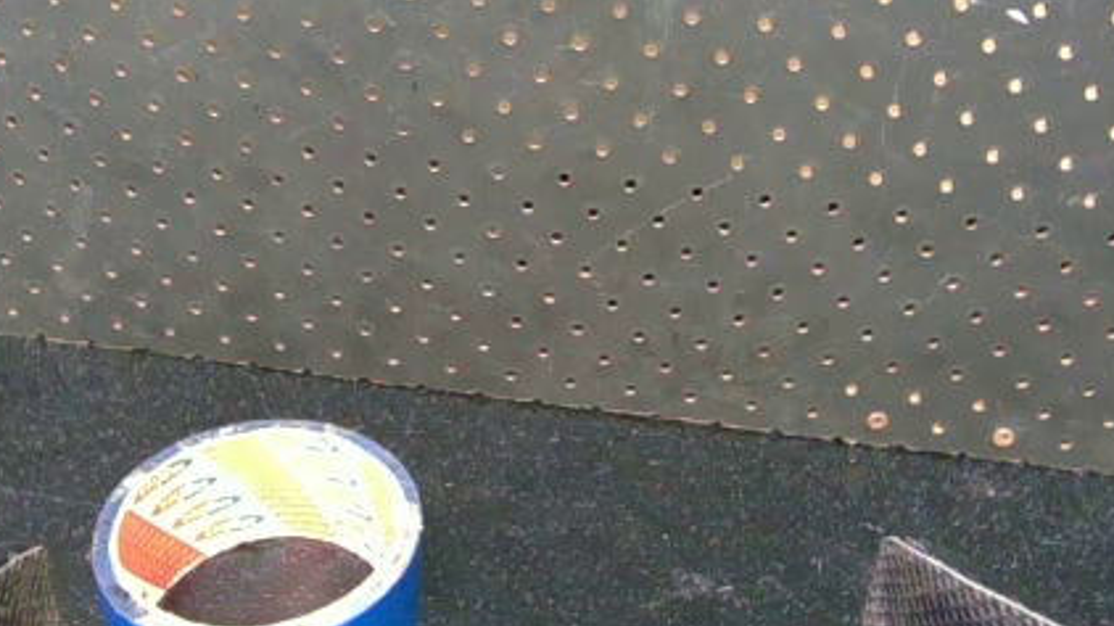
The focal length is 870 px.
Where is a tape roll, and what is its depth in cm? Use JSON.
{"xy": [262, 524], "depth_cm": 29.9}
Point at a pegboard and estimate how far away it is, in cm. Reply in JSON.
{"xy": [772, 125], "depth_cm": 31.5}
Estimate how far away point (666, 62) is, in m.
0.31
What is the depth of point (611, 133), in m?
0.33
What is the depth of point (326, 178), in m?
0.35
